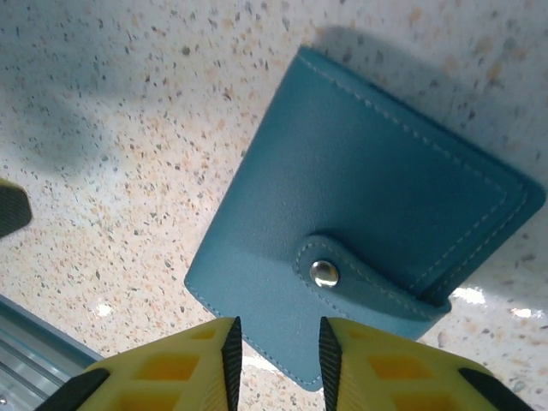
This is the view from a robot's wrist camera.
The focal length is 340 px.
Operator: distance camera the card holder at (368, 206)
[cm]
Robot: 10.0
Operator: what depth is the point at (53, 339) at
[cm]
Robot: 24.8
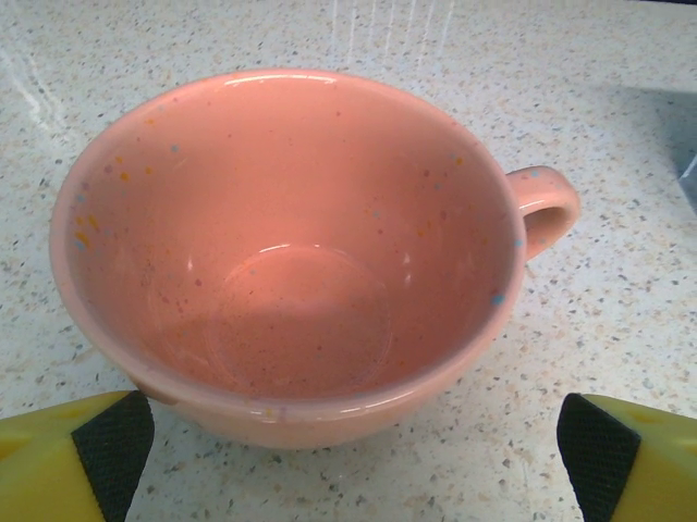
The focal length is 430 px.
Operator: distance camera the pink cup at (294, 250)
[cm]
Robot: 17.4
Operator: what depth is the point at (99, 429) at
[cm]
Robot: 7.5
